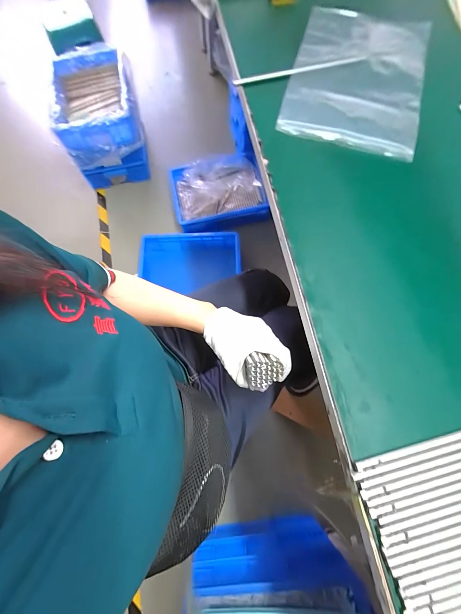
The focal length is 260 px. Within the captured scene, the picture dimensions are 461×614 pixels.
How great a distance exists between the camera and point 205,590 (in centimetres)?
55.3

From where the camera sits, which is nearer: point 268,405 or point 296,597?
point 268,405

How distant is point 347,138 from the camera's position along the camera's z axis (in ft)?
1.306

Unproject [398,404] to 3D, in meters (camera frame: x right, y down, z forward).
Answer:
(0.179, 0.106, 0.284)

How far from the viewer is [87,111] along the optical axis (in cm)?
106.3

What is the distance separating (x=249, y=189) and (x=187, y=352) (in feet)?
2.941

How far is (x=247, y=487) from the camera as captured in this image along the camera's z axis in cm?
87.2

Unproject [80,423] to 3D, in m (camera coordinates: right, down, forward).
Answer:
(-0.094, 0.073, 0.153)

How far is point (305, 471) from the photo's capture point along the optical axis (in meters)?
0.830

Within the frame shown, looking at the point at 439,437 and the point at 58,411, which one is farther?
the point at 439,437

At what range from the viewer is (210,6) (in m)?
0.521

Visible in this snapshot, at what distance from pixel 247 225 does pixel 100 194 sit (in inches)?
28.42

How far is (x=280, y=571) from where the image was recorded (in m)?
0.608

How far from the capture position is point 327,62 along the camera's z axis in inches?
17.71

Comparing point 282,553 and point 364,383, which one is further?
point 282,553

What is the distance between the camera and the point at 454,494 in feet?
0.828

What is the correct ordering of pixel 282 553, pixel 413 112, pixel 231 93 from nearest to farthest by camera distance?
pixel 413 112
pixel 282 553
pixel 231 93

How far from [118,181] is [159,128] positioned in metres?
0.554

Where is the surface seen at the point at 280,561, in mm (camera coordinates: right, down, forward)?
(127, 659, 644)

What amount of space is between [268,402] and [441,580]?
0.885ft

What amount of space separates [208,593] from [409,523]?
581 mm

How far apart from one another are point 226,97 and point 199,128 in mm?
202

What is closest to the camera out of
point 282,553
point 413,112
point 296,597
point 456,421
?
point 456,421
